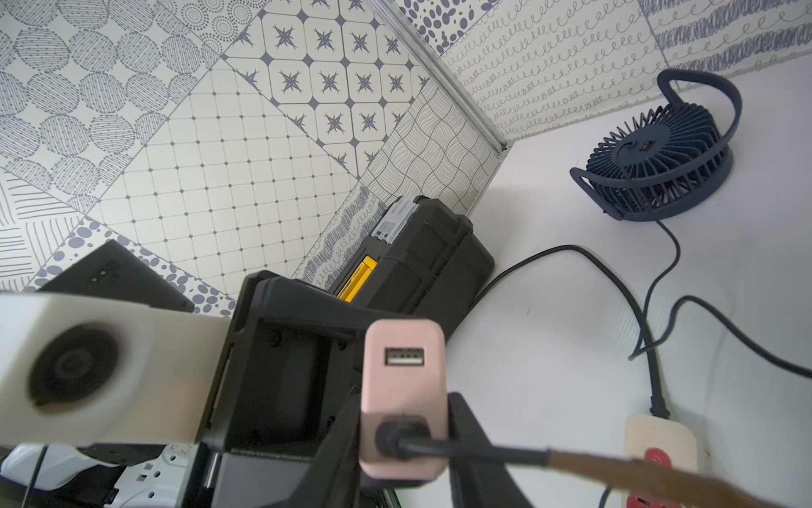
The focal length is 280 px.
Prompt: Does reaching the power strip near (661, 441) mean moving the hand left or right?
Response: The lateral correction needed for the power strip near (661, 441) is to the right.

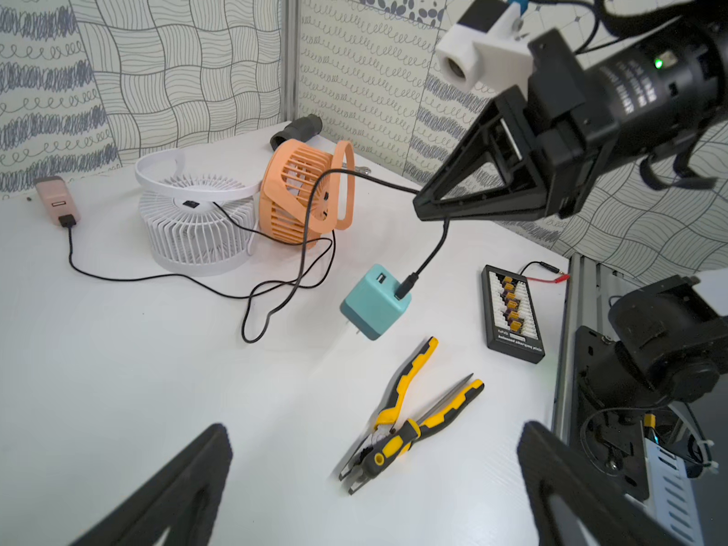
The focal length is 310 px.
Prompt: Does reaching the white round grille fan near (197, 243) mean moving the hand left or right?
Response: The lateral correction needed for the white round grille fan near (197, 243) is to the left.

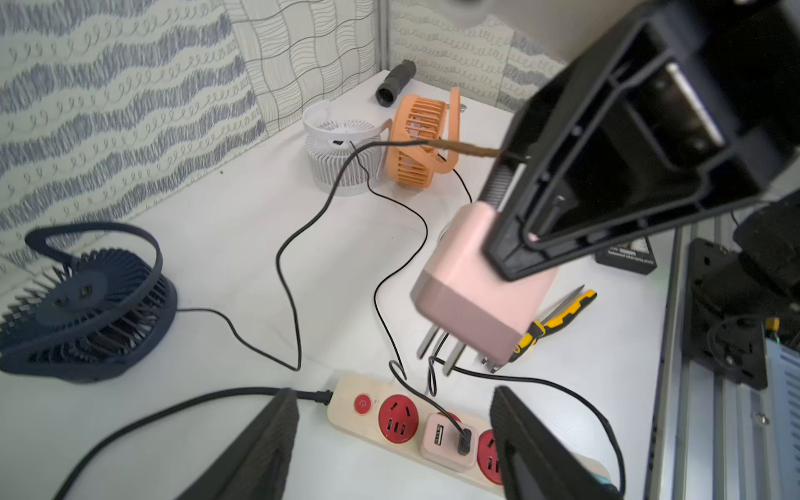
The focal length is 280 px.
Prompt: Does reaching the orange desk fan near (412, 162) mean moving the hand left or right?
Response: The lateral correction needed for the orange desk fan near (412, 162) is to the right.

